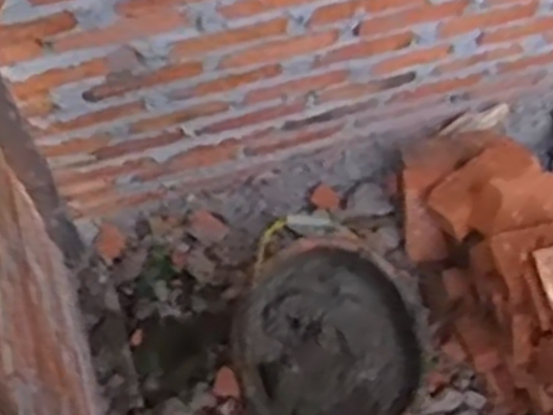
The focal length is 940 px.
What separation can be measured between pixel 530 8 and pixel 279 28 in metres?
0.371

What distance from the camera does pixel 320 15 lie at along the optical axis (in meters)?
1.101

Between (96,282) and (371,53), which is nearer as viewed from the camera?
(371,53)

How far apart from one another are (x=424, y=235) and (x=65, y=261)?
0.534m

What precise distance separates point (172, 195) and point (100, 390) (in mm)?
311

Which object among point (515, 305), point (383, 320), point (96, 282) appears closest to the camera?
point (515, 305)

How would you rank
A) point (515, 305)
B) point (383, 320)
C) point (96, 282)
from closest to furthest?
1. point (515, 305)
2. point (383, 320)
3. point (96, 282)

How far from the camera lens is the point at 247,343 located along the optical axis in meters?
1.275

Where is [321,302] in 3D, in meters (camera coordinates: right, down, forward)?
(0.062, 0.129, 1.281)

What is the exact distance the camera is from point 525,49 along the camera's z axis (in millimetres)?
1347

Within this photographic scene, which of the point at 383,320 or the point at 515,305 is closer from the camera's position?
the point at 515,305

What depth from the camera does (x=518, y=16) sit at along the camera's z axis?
4.117ft

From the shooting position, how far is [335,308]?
1.278 metres

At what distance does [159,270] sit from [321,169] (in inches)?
11.90

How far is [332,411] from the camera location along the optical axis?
1256mm

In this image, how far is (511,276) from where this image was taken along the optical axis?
1.175 metres

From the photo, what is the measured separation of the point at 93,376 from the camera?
53.59 inches

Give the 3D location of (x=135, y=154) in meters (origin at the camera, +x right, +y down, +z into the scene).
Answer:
(-0.193, -0.073, 1.292)

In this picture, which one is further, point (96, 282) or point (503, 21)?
point (96, 282)

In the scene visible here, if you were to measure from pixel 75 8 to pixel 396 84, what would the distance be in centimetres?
54.2

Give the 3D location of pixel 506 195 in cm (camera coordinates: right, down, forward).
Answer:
(32.0, -1.6, 130.3)

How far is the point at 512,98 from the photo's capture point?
58.76 inches

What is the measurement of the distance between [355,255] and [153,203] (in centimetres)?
34.1
